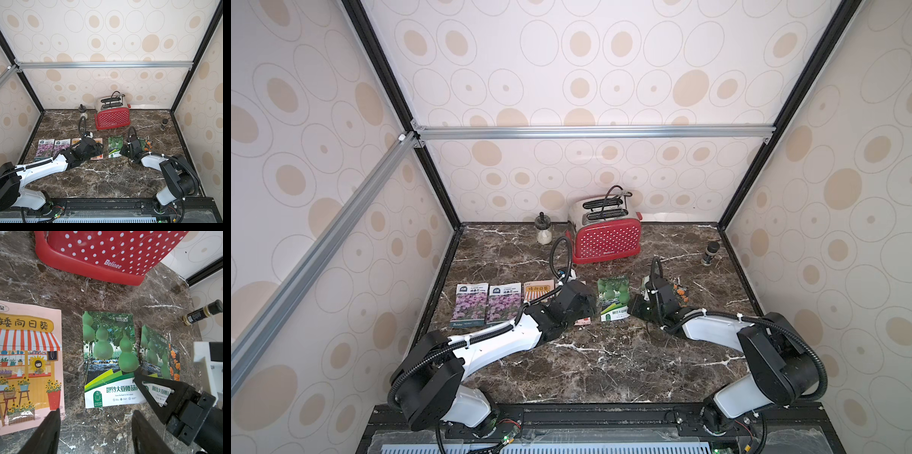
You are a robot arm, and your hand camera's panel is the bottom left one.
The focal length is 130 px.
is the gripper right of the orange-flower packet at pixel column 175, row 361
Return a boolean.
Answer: False
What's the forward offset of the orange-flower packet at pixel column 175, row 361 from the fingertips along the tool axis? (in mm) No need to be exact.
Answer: 262 mm
